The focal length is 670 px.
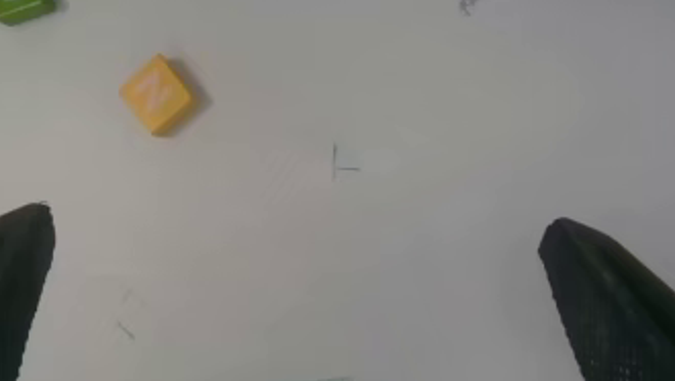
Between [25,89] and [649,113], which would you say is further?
[25,89]

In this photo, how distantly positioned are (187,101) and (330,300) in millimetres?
124

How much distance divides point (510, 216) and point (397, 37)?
0.103 m

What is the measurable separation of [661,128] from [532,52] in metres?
0.068

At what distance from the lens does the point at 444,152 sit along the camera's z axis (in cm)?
33.9

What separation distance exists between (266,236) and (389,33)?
117 mm

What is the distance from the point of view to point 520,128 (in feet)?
1.106

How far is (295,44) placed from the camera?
0.346 metres

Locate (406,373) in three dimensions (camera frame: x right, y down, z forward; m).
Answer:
(0.034, 0.093, 0.338)

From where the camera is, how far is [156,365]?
13.65 inches

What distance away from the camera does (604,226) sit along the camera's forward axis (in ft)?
1.092

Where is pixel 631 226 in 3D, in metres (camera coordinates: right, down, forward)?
(0.136, 0.018, 0.332)

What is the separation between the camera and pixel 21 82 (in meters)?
0.357

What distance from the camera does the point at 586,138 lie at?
33.5cm

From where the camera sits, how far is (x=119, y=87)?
352 mm

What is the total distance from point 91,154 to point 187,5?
0.094 metres

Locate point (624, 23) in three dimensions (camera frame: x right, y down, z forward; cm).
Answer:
(13.0, -7.5, 33.5)

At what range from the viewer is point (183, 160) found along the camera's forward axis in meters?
0.349

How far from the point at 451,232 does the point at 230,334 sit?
0.125 metres
